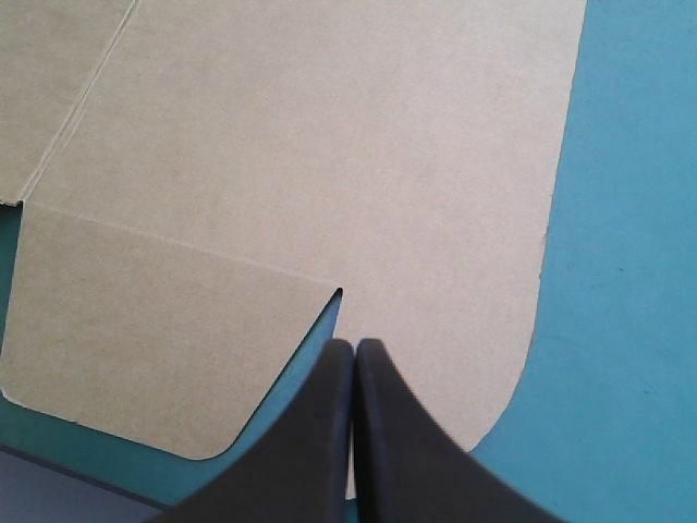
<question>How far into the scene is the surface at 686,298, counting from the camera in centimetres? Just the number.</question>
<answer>29.0</answer>
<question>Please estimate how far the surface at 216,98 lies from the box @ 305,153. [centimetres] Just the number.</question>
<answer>6.5</answer>
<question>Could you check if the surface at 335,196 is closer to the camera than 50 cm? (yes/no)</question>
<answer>Yes.</answer>
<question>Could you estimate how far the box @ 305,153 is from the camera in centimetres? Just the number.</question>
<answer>31.2</answer>
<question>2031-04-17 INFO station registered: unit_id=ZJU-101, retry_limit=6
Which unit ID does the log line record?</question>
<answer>ZJU-101</answer>
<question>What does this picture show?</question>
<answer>A flat, creased piece of brown cardboard lies on a blue-teal surface, with a dark gripper reaching in from the bottom edge.</answer>
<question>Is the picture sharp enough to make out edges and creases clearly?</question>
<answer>Yes, fairly sharp</answer>
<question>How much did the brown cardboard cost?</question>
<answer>The photo can't tell us its price.</answer>
